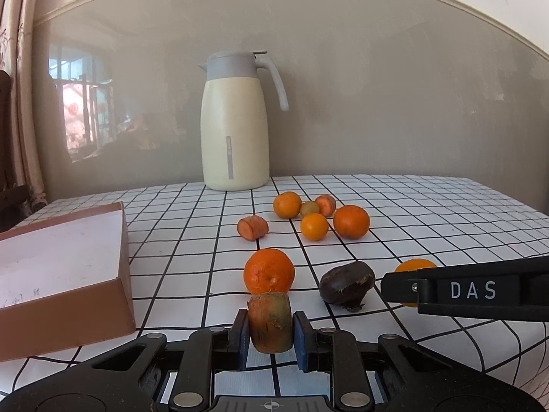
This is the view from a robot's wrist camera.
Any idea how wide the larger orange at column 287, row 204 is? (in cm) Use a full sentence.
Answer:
The larger orange at column 287, row 204 is roughly 3.7 cm across.
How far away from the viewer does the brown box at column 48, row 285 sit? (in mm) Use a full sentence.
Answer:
Measured from the camera, the brown box at column 48, row 285 is 229 mm away.
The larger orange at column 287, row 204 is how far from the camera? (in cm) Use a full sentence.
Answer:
Measured from the camera, the larger orange at column 287, row 204 is 36.7 cm away.
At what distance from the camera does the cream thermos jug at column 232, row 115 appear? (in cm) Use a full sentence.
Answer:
The range from the camera to the cream thermos jug at column 232, row 115 is 45.7 cm.
